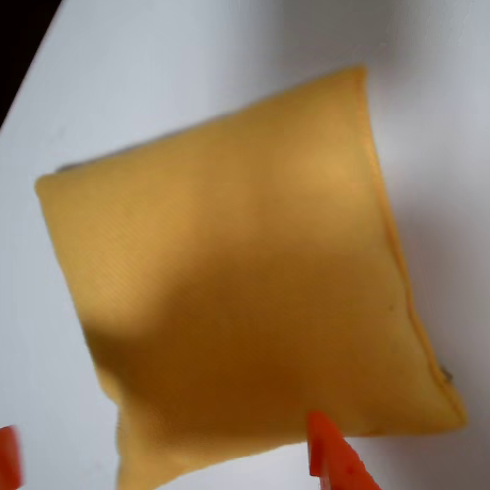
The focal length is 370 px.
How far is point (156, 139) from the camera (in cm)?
11.7
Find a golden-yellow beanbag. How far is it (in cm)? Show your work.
Location: (227, 249)
Edges: (196, 128), (289, 442)
Span in pixels = sqrt((289 - 196)**2 + (442 - 128)**2) = 327 px
Real span ~ 10.5 cm
Distance from the camera = focal length * real span / span in pixels = 370 * 10.5 / 327 = 11.9 cm
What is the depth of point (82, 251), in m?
0.12
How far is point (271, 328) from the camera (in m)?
0.12
